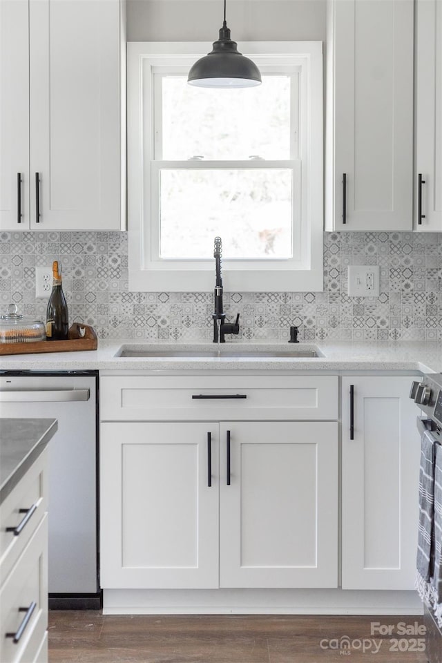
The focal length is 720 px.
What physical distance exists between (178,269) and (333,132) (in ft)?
2.91

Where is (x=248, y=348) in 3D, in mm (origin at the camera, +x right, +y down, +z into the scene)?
(117, 73, 3090)

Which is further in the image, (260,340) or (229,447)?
(260,340)

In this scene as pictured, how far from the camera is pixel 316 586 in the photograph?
8.54 feet

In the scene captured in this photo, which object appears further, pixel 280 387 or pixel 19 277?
pixel 19 277

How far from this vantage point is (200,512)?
2574 mm

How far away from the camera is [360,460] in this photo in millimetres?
2572

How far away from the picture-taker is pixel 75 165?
2826 millimetres

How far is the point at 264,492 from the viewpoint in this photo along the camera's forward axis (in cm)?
258

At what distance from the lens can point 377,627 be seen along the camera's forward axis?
256cm

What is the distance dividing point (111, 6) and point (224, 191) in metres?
0.88

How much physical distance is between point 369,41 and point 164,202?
1.08 meters

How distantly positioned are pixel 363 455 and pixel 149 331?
44.1 inches

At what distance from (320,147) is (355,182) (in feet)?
1.09

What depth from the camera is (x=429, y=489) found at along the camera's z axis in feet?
6.99

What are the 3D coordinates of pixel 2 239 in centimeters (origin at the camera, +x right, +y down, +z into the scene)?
(-96, -40, 315)

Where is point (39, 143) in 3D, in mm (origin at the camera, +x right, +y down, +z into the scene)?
(-713, -735, 2814)

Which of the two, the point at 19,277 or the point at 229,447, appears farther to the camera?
the point at 19,277

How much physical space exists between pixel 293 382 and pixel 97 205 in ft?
3.45

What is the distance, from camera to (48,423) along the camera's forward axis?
158 centimetres

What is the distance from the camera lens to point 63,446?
2568 mm
